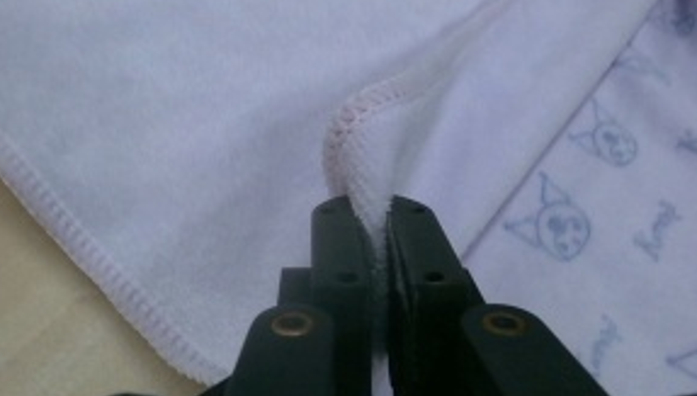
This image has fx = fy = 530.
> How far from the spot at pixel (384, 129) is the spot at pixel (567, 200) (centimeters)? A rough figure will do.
8cm
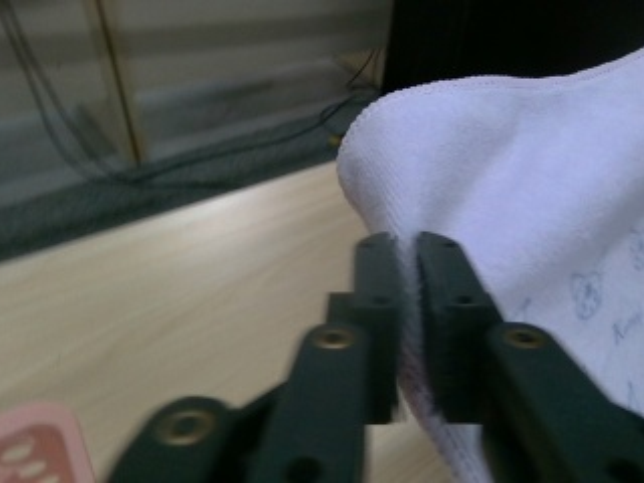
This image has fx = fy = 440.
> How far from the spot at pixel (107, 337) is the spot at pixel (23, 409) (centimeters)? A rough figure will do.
12cm
